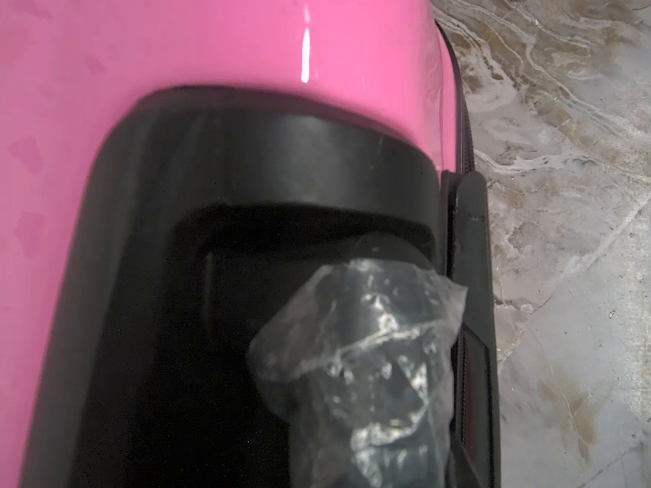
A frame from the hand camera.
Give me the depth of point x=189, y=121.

about 70 millimeters

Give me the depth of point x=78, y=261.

about 70 millimeters

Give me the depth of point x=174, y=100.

about 72 millimeters

